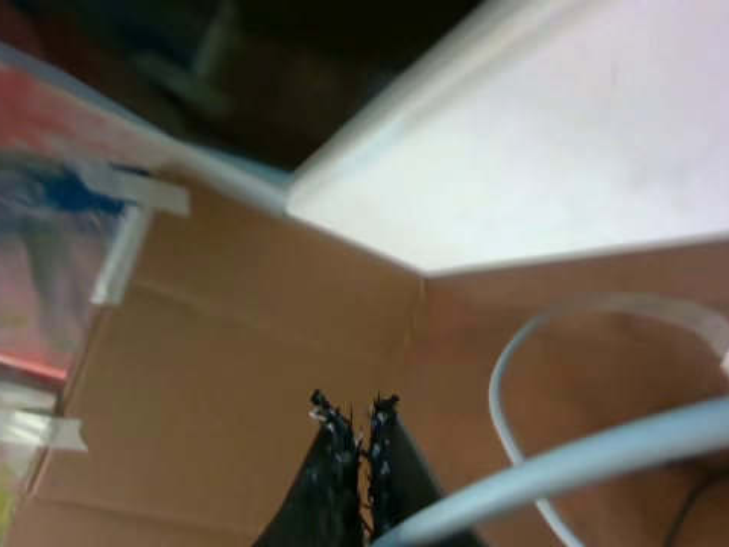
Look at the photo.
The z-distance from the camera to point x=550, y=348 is 711 mm.
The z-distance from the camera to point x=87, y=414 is 833 mm.
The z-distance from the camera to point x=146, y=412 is 867 mm.
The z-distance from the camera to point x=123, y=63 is 756 mm.
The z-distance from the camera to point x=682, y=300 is 563 mm.
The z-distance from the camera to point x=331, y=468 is 73 mm.
